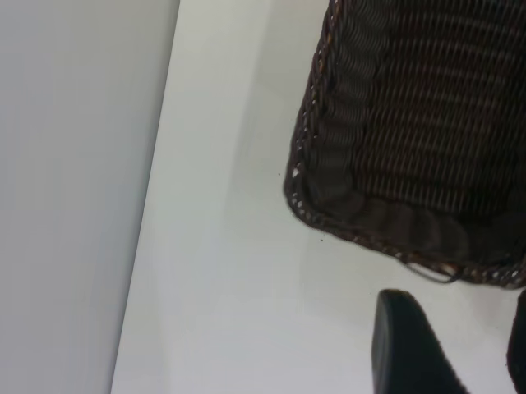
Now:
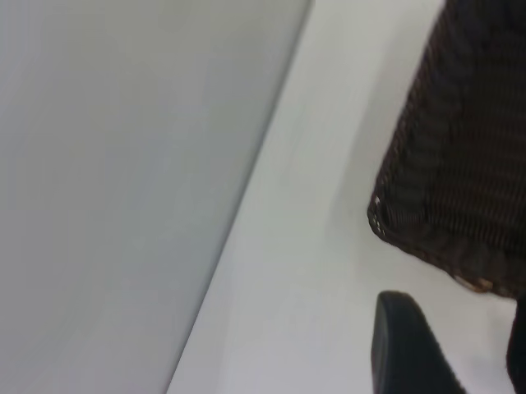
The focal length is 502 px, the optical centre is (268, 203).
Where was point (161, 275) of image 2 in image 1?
[74, 288]
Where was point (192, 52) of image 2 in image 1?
[47, 11]
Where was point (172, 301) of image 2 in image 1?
[95, 310]
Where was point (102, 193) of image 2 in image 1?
out of view
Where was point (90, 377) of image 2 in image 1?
out of view
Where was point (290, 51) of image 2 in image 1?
out of view
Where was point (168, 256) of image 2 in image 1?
[77, 265]
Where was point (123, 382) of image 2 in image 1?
out of view
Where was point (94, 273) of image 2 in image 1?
out of view
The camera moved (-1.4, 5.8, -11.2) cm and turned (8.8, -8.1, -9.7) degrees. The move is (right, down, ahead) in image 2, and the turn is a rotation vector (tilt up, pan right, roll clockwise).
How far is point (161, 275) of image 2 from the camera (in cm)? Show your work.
In image 1: (74, 288)
Lens distortion: small
Corrected for the turn = (74, 288) rotated by (-8.8, 8.1, 9.7) degrees = (129, 336)
Parallax in y = 336 - 275 = 61 px
Pixels from centre = 336 - 203 = 133 px
Depth = (focal length * move down - pixels from centre * move ahead) / parallax = (502 * 5.8 - 133 * (-11.2)) / 61 = (2911.6 - (-1489.6)) / 61 = 4401.2 / 61 = 72.2 cm
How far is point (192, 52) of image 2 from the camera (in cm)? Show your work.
In image 1: (47, 11)
Lens distortion: small
Corrected for the turn = (47, 11) rotated by (-8.8, 8.1, 9.7) degrees = (161, 76)
Parallax in x = 161 - 192 = -31 px
Pixels from centre = 161 - 268 = -107 px
Depth = (focal length * move right - pixels from centre * move ahead) / parallax = (502 * (-1.4) - (-107) * (-11.2)) / (-31) = (-702.8 - 1198.4) / (-31) = -1901.2 / (-31) = 61.3 cm
